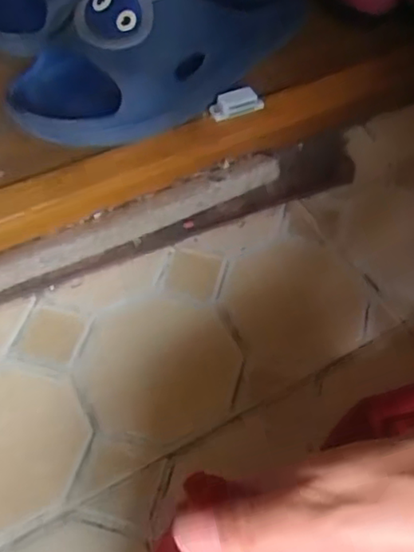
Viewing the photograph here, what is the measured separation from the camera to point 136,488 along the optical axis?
345mm

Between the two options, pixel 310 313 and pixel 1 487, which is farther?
pixel 310 313

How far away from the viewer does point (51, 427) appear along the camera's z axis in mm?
364

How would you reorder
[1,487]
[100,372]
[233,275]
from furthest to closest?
[233,275]
[100,372]
[1,487]

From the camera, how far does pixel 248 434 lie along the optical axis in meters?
0.361

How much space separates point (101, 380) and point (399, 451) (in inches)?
8.40

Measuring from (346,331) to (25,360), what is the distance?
0.665ft

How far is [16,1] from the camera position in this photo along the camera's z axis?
483mm

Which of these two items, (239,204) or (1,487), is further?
(239,204)

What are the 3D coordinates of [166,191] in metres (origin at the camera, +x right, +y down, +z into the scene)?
(-0.029, -0.062, 0.442)

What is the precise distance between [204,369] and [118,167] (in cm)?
14.7

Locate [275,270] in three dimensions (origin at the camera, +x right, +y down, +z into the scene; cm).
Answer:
(4.8, -0.4, 43.3)

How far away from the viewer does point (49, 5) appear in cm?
48.7

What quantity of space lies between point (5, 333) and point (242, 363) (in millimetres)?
150

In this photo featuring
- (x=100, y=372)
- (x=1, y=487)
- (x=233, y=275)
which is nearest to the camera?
(x=1, y=487)

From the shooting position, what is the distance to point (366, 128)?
1.702 feet

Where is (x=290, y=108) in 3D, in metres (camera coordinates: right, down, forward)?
(0.066, -0.132, 0.469)

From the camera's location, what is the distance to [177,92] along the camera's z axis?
44.8cm

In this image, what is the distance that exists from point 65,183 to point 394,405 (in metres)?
0.246

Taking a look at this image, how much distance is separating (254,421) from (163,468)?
0.057 meters

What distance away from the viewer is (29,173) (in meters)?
0.418

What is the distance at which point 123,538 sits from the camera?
0.331 m

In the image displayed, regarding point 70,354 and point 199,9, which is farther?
point 199,9
